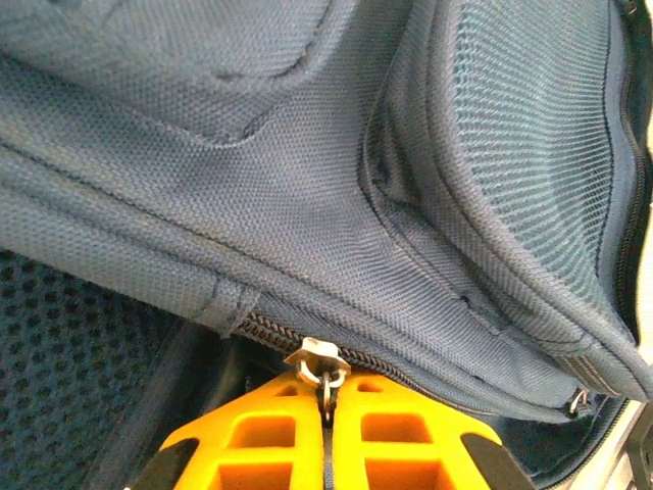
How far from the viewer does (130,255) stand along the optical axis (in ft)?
0.205

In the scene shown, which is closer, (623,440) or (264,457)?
(264,457)

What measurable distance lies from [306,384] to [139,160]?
52 millimetres

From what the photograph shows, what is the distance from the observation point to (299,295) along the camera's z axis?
0.072 m

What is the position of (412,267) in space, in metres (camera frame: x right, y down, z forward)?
(0.019, 0.005, 0.086)

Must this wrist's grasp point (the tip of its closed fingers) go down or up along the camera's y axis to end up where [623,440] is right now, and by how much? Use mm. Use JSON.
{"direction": "down", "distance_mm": 127}

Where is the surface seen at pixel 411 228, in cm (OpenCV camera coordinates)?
(1.9, -0.4, 8.5)

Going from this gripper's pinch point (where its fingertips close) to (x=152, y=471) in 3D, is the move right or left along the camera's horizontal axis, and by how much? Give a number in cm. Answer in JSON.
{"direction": "left", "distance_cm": 2.6}

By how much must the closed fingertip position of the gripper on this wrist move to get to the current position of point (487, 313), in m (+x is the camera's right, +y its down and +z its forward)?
(0.037, -0.018, 0.002)

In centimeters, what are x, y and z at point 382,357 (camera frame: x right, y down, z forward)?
(1.2, 2.3, 8.3)

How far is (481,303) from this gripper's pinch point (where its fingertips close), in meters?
0.041

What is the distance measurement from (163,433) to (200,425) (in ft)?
0.120

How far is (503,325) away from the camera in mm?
96

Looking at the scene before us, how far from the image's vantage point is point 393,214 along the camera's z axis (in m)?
0.084

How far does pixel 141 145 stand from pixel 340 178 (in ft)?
0.118

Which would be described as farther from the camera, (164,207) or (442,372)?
(442,372)

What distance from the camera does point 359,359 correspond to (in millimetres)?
83

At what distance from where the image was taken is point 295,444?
2.43 inches

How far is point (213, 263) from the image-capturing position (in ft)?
0.217

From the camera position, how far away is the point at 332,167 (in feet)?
0.254

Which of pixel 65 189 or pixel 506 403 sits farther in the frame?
pixel 506 403

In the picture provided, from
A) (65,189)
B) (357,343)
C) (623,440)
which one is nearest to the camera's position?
(65,189)

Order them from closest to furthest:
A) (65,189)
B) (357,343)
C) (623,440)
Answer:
(65,189) < (357,343) < (623,440)

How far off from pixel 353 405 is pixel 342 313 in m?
0.016

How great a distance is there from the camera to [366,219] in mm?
82

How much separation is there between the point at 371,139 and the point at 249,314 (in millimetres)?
42

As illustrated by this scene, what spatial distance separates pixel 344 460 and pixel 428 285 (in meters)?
0.042
